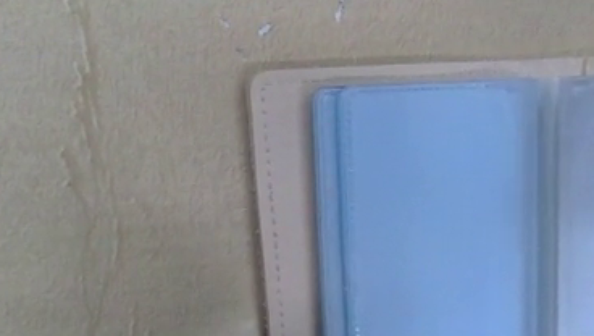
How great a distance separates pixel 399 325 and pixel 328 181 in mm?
44

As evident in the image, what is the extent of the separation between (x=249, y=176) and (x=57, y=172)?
0.144 feet

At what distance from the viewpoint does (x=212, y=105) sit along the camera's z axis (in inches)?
6.61

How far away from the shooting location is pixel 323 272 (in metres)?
0.178

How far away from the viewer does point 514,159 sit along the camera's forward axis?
192mm

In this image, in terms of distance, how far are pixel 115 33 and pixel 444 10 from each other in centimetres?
8.5

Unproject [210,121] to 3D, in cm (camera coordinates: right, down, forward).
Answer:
(-2.0, -1.0, 16.8)

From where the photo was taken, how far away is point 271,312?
0.575 ft

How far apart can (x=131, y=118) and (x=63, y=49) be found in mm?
20

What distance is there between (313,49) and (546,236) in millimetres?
85

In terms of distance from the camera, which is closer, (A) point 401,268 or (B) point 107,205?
(B) point 107,205

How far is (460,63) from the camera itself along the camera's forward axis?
0.191m

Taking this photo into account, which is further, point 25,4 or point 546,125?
point 546,125

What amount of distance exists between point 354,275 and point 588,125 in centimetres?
8.2

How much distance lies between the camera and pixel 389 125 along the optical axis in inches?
7.10

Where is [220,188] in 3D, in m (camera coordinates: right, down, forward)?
(-0.018, 0.005, 0.169)

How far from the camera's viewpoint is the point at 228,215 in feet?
0.559

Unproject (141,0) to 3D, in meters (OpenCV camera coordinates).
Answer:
(-0.034, -0.036, 0.161)

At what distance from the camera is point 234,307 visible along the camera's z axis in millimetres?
172

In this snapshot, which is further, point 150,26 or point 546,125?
point 546,125

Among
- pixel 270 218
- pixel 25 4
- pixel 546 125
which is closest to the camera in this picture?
pixel 25 4

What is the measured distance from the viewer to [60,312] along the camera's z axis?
0.158 m

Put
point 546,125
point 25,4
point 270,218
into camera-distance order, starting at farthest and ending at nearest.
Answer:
point 546,125, point 270,218, point 25,4
